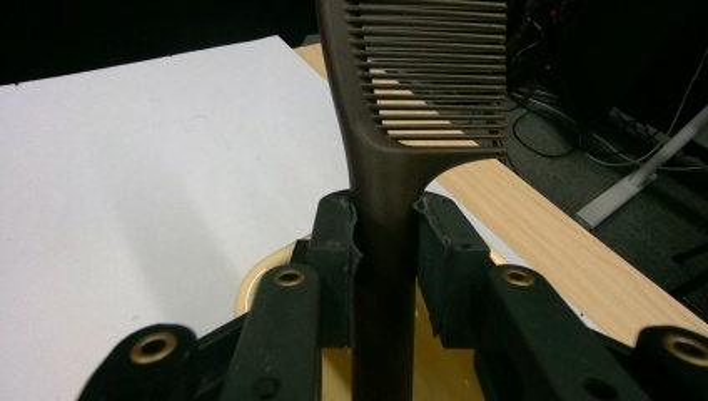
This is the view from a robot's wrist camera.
Input: Which of the surface at [693, 233] and the surface at [284, 214] is at the greater distance from the camera?
Output: I'd go with the surface at [693, 233].
Input: What distance is the dark comb located at [393, 167] from the camera at?
Output: About 9.2 cm.
Input: Find the distance between the surface at [677, 335] and the camera.
Output: Looks like 6.1 cm.
Input: How much farther into the scene does the surface at [84, 162] lie than the surface at [379, 171]?
Output: My estimate is 17.0 cm.
Input: What distance is the surface at [211, 162] from the camera at?
Output: The camera is 28.0 cm from the surface at [211, 162].
